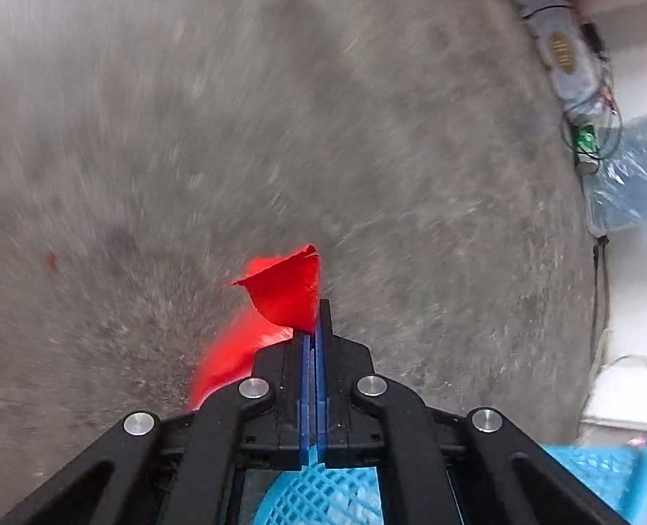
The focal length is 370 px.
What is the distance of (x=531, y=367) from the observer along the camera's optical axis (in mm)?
546

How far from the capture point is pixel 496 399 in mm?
466

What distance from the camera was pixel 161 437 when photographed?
6.9 cm

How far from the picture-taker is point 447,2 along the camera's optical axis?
41.2cm

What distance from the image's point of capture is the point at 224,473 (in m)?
0.058

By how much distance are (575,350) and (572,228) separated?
0.298 m

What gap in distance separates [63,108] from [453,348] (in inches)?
16.25

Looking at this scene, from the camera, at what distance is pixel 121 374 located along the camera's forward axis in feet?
0.631

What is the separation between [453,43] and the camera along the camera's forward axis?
16.13 inches

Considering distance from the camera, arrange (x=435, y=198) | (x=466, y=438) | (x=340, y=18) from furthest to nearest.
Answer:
(x=435, y=198), (x=340, y=18), (x=466, y=438)

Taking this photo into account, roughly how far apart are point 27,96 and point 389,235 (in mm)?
301

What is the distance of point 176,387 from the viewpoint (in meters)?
0.214

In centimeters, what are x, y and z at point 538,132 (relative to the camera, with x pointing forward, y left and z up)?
(57.1, -40.3, 23.0)

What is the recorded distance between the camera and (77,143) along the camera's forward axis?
0.180 metres

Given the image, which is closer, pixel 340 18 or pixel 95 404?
pixel 95 404

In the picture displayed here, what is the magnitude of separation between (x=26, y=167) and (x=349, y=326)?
0.851 feet

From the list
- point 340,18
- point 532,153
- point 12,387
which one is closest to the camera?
point 12,387

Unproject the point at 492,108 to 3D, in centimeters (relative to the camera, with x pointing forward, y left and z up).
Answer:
(46.0, -24.6, 21.5)

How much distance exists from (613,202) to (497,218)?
21.93 inches

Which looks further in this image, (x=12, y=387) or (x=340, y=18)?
(x=340, y=18)

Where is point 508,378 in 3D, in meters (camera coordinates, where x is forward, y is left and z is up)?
(0.484, -0.275, -0.179)

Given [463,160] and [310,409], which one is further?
[463,160]

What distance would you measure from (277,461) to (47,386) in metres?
0.187
